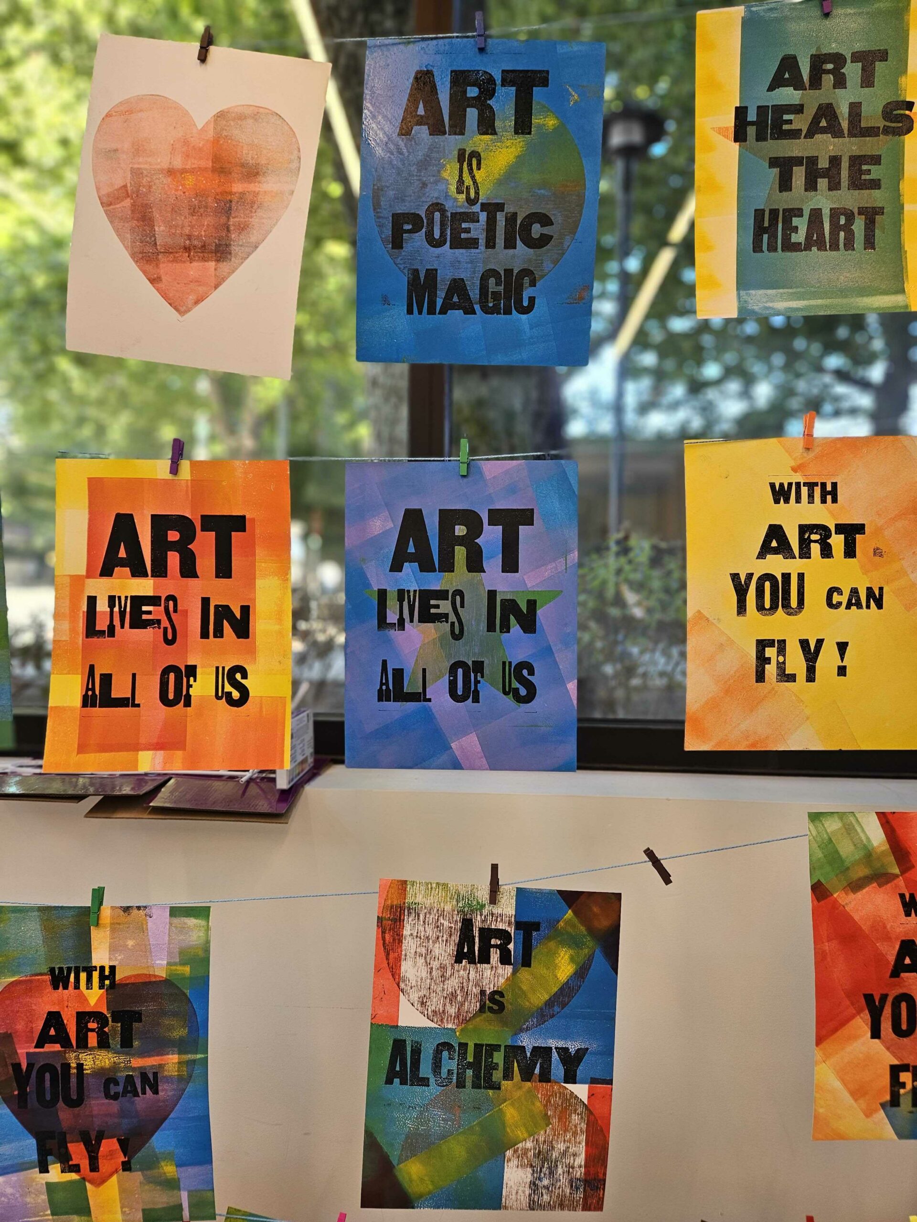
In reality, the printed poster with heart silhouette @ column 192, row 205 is 213mm wide.
